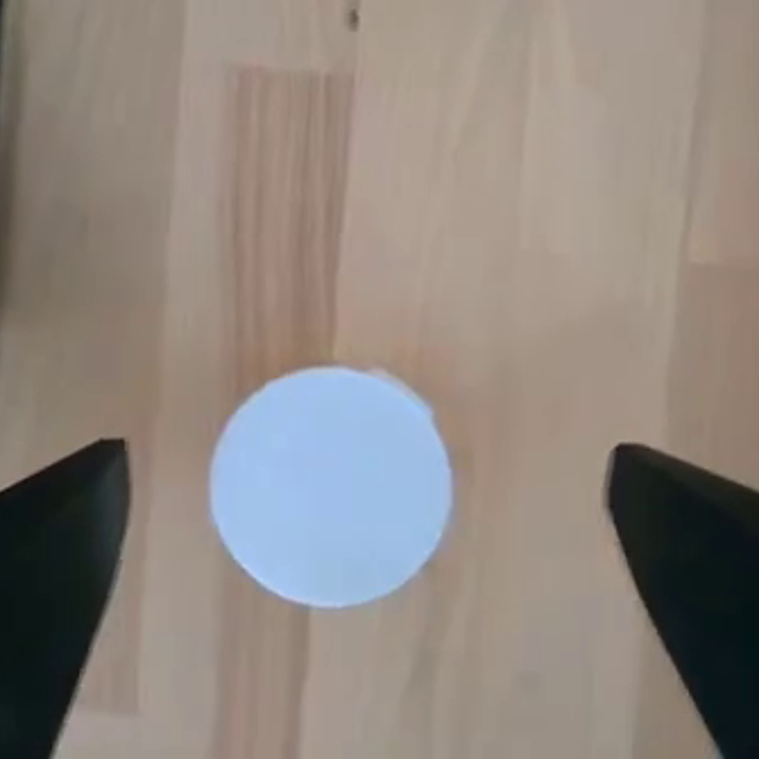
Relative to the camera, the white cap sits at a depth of 5 inches.
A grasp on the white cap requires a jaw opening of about 2 inches.
